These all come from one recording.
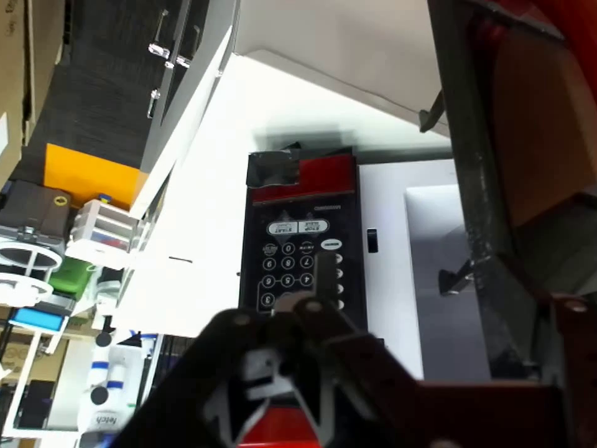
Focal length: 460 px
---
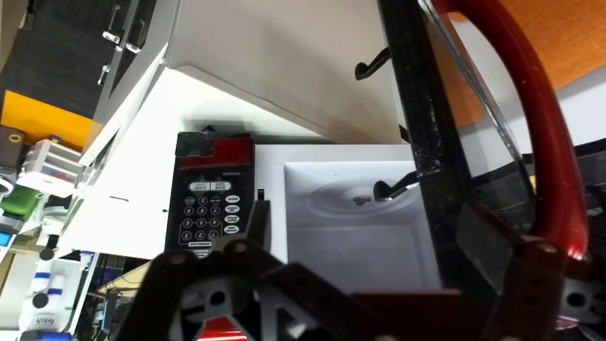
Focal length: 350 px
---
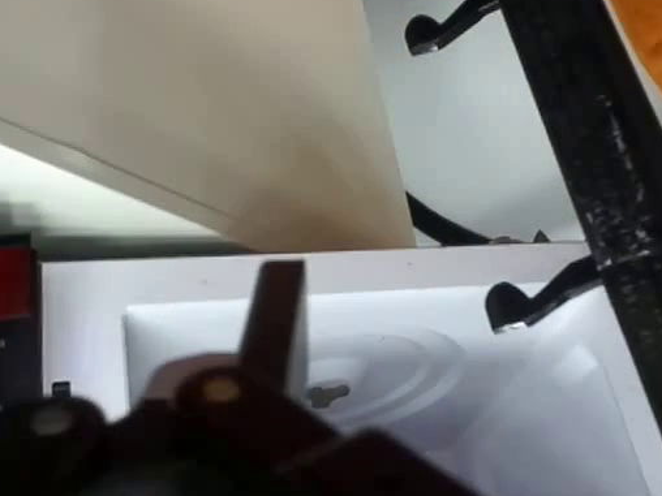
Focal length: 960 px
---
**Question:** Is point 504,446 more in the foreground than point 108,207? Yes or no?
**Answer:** No.

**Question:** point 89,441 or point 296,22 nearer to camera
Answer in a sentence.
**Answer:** Point 89,441 is closer.

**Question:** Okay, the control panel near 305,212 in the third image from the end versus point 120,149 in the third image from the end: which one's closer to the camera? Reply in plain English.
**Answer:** Closer: the control panel near 305,212 in the third image from the end

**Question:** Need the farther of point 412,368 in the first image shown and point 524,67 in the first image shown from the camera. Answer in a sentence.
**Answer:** The farther one is point 412,368 in the first image shown.

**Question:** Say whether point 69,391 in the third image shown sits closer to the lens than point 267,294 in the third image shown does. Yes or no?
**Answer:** No.

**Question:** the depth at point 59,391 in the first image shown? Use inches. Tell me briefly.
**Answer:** 191.6 in.

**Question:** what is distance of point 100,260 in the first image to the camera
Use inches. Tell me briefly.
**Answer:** Depth: 135.8 in.

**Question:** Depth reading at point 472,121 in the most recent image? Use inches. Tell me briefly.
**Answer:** 47.5 in or so.

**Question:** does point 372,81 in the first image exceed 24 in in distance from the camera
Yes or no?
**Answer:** No.

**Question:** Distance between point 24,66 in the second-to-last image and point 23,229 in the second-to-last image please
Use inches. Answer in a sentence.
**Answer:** They're about 107.2 in apart.

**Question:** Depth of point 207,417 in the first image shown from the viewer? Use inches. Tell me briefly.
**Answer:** Around 3.4 in.

